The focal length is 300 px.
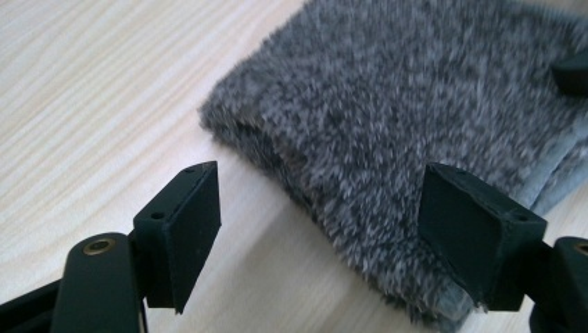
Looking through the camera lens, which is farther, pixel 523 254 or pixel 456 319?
pixel 456 319

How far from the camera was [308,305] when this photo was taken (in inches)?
4.41

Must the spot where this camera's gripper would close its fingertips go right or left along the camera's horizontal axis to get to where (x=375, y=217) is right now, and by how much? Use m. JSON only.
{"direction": "right", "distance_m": 0.018}

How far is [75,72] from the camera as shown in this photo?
0.542 feet

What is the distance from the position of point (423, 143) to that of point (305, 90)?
0.05 m

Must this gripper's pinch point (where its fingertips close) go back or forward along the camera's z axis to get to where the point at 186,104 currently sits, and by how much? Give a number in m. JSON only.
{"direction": "forward", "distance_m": 0.040}

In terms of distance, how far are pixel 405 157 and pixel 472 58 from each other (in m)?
0.06

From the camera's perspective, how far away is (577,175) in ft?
0.34

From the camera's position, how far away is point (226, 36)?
6.67 inches

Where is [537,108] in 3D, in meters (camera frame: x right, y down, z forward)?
(0.094, -0.022, 0.114)

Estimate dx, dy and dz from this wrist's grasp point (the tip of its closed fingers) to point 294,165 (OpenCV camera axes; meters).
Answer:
(-0.010, -0.007, 0.003)

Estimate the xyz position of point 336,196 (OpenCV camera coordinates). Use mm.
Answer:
(16, 11, 108)

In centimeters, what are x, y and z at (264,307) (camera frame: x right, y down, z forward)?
(-1.1, 5.3, 11.3)

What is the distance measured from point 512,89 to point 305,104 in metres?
0.08

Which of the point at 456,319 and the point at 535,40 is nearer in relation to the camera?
the point at 456,319

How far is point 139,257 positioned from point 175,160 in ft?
0.26

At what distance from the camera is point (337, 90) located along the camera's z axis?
0.396 ft

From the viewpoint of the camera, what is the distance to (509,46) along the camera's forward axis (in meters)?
0.13

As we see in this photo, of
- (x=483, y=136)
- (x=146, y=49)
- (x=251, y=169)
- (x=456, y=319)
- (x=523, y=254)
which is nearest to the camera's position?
(x=523, y=254)

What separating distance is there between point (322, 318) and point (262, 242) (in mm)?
36

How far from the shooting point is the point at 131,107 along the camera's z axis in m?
0.15

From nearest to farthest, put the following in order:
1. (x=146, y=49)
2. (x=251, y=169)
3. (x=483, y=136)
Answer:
(x=483, y=136), (x=251, y=169), (x=146, y=49)

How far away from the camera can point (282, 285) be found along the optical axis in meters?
0.12

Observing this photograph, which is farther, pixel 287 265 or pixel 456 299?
pixel 287 265

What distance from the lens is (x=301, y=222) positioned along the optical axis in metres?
0.12

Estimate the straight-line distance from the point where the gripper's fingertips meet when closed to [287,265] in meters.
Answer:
0.04

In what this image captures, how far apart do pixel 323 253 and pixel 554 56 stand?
0.12m
